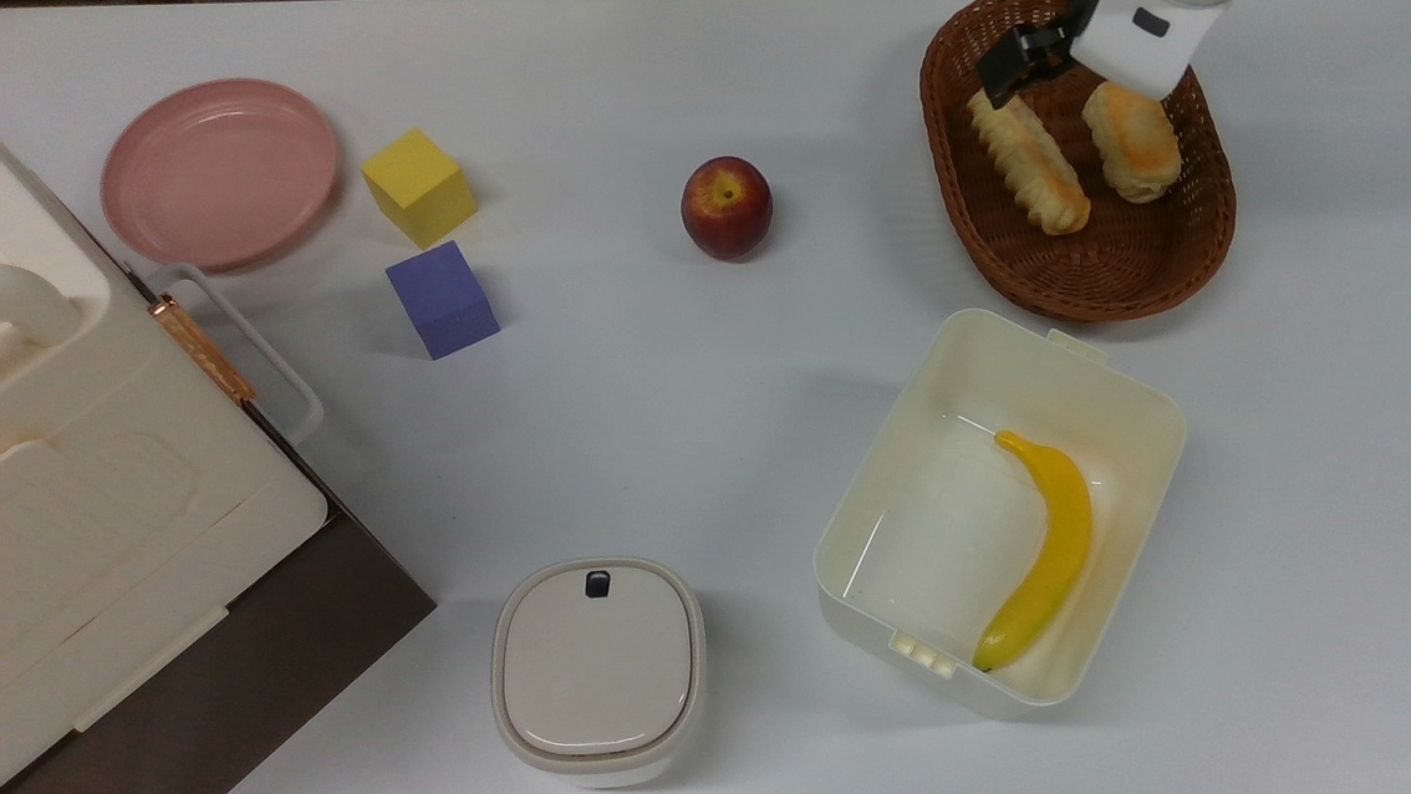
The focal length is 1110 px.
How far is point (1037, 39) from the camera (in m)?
0.733
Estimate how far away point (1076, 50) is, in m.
0.643
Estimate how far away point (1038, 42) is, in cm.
73.3
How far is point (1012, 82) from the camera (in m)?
0.783
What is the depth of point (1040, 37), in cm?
73.3
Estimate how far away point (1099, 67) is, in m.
0.648
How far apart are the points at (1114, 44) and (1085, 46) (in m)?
0.016
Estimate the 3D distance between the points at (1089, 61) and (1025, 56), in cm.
9.0
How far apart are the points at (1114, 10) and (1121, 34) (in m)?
0.014
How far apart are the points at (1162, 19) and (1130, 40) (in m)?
0.022
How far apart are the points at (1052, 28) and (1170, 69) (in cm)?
12.3
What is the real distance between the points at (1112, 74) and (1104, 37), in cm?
2.2
